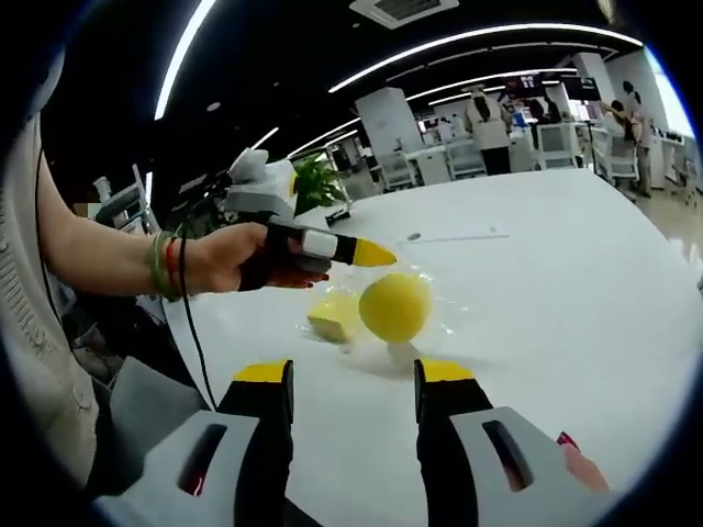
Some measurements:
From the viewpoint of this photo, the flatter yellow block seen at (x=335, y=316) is 353 mm away.
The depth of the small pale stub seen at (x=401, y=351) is 293 mm.
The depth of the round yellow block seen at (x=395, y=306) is 236 mm.
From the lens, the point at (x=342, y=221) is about 1056 mm away.
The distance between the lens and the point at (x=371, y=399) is 242 mm.
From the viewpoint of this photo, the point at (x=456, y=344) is 263 mm away.
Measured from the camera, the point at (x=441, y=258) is 462 mm away.
